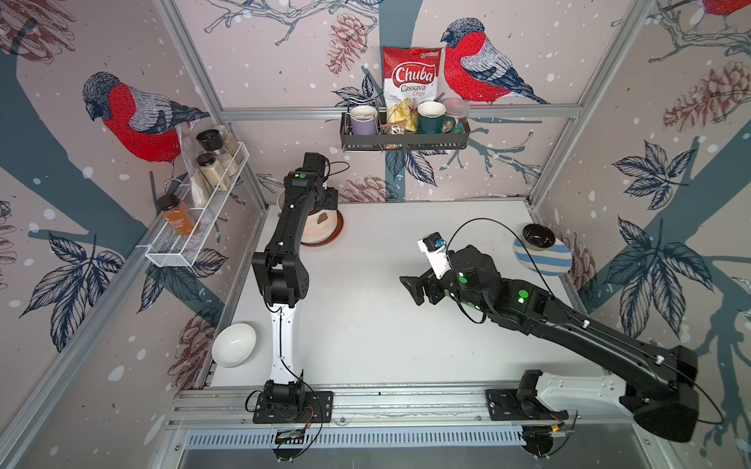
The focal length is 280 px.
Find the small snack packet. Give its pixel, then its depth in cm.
(393, 128), 86.0 cm
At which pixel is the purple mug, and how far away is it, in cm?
(363, 118), 81.0 cm
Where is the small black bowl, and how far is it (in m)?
(536, 237), 1.078 m
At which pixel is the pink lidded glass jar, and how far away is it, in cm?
(457, 108), 86.2 cm
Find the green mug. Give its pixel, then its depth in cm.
(431, 115), 80.7 cm
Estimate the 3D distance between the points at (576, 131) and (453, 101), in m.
0.48
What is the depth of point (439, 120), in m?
0.83
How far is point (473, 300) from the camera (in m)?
0.54
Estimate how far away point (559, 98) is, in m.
0.95
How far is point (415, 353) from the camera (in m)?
0.84
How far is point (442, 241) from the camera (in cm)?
56.7
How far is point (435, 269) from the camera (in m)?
0.60
